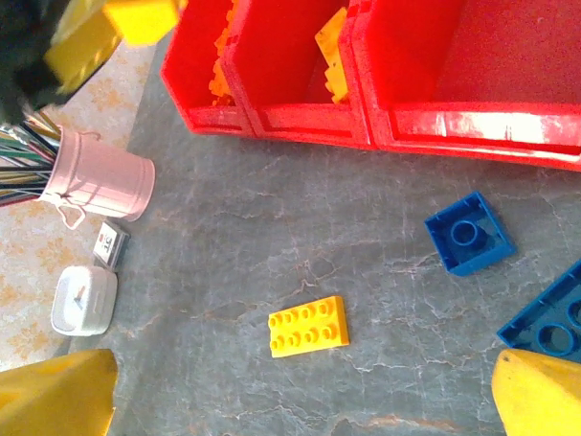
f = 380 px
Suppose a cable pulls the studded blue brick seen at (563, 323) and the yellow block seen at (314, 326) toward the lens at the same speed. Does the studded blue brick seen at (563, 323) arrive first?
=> Yes
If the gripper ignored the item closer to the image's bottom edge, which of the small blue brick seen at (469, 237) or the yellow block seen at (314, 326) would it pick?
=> The small blue brick
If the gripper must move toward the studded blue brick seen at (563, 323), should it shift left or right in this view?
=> Right
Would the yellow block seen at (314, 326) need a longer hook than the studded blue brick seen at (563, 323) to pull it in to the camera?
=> Yes
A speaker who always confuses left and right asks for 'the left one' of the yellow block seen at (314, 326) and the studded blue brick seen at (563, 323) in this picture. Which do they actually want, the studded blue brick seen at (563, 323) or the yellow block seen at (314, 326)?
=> The studded blue brick
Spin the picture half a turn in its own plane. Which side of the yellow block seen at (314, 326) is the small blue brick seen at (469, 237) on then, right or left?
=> Left
